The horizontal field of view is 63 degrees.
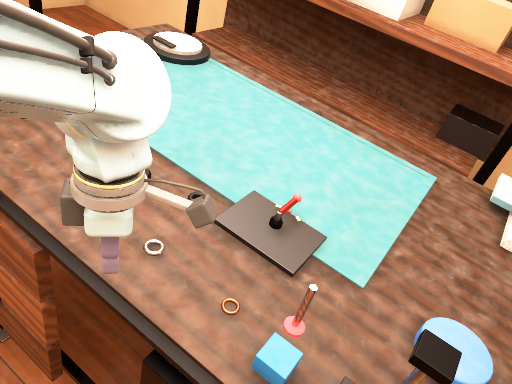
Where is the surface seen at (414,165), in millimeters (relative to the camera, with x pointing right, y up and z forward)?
(526, 88, 1387)

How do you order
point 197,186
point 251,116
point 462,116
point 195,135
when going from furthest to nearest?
point 462,116, point 251,116, point 195,135, point 197,186

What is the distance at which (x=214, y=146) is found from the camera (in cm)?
118.7

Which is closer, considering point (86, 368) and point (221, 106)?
point (221, 106)

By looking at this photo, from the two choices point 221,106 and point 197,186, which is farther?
point 221,106

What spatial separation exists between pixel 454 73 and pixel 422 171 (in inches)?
41.34

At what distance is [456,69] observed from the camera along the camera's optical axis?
6.918 ft

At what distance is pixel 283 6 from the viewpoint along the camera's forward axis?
250.0 cm

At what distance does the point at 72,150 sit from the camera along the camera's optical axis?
1.205ft

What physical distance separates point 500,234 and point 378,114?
112.5cm

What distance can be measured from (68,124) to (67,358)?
1.25 meters

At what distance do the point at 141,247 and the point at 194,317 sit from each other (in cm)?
19.4

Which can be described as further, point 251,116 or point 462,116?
point 462,116

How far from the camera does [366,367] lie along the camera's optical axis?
761 millimetres

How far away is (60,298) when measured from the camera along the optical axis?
1.66 meters

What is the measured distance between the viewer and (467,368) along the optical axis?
0.75m

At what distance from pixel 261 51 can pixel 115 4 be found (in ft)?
7.11

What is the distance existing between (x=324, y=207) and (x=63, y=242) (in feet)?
2.03

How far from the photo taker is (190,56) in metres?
1.57

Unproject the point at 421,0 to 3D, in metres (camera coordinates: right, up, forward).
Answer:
(0.794, 0.918, 2.005)

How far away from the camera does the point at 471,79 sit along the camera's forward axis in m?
2.09

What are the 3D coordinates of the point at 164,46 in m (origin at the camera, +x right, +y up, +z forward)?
(-0.340, 0.541, 1.554)

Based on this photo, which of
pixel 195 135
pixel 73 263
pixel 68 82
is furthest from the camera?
pixel 195 135
